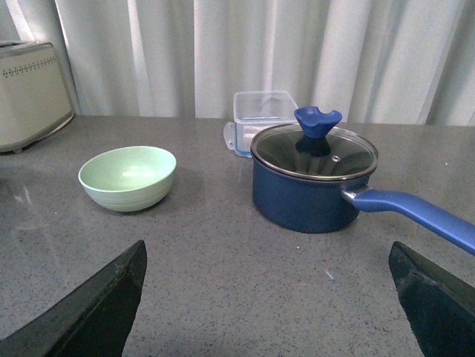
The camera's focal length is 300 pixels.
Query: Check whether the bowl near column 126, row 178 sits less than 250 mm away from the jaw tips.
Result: no
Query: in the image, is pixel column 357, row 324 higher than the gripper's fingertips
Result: no
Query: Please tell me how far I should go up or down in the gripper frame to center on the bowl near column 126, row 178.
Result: 167 mm down
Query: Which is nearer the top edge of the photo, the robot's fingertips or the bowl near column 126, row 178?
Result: the bowl near column 126, row 178
